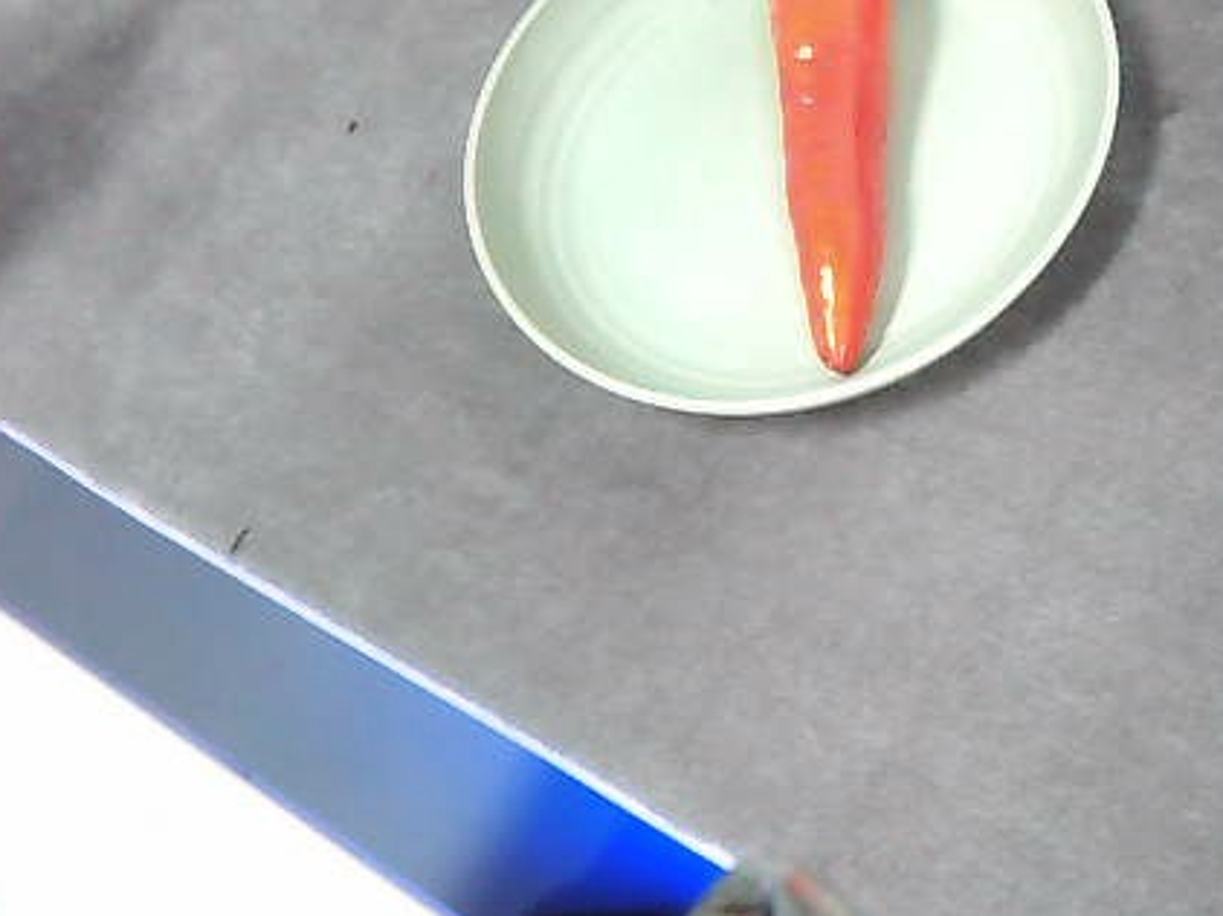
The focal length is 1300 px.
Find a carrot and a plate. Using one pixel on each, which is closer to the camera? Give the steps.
Carrot: pixel (815, 39), depth ≈ 37.9 cm
Plate: pixel (621, 155), depth ≈ 42.7 cm
Depths: 37.9 < 42.7
Answer: carrot
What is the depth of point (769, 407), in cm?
35.8
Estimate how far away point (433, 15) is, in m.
0.47
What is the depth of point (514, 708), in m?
0.37
